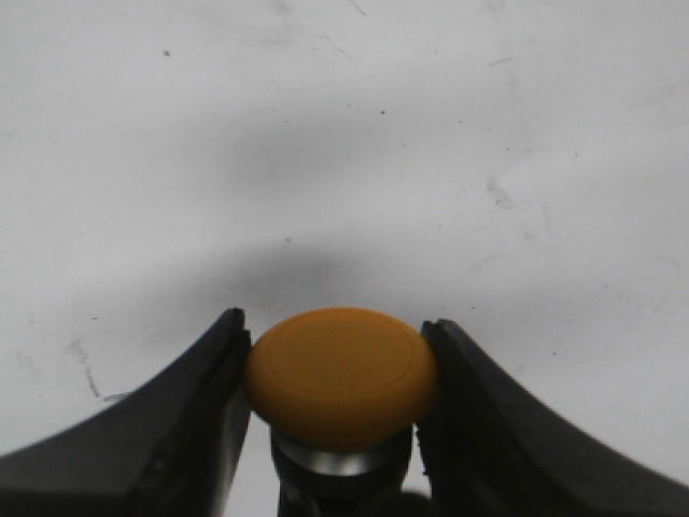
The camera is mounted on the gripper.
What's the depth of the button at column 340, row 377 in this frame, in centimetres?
Somewhere near 9.6 cm.
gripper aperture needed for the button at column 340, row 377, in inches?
1.4 in wide.
